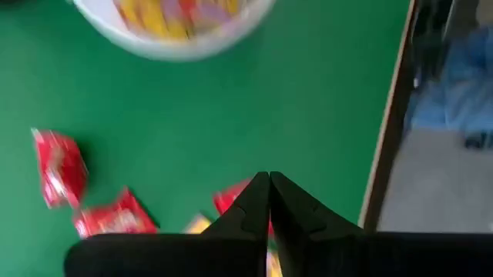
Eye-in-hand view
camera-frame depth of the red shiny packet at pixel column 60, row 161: 26.9 centimetres
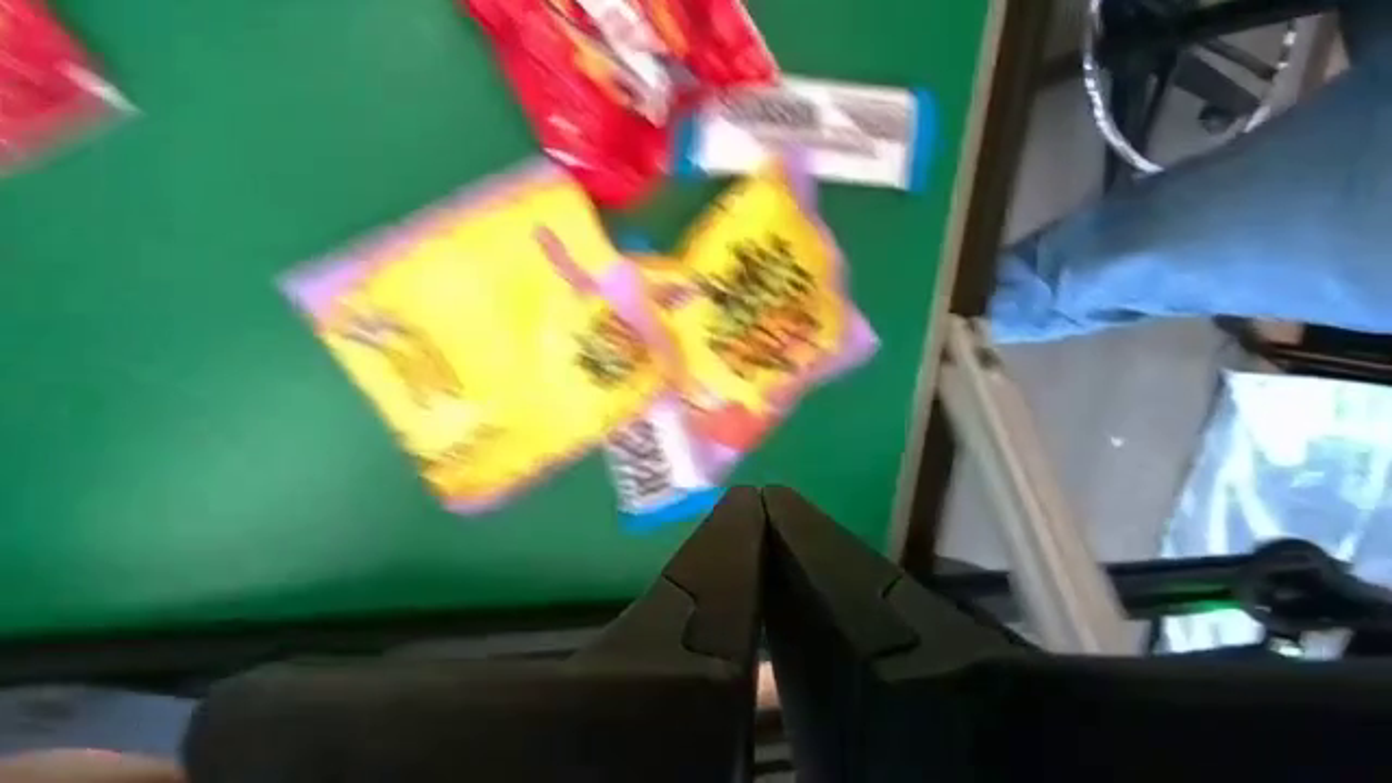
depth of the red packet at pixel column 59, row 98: 15.9 centimetres
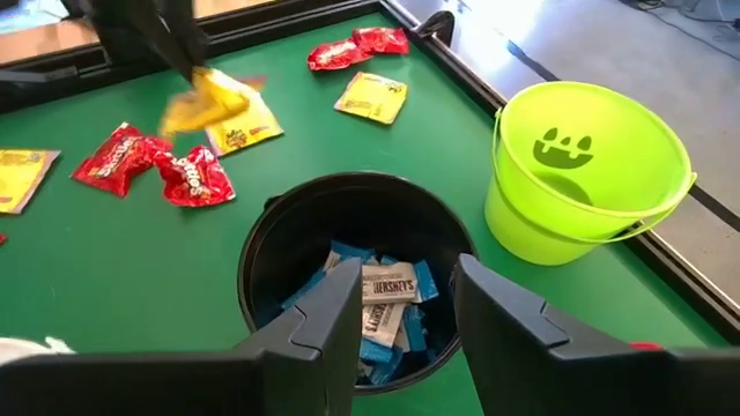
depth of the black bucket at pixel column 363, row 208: 29.5 centimetres
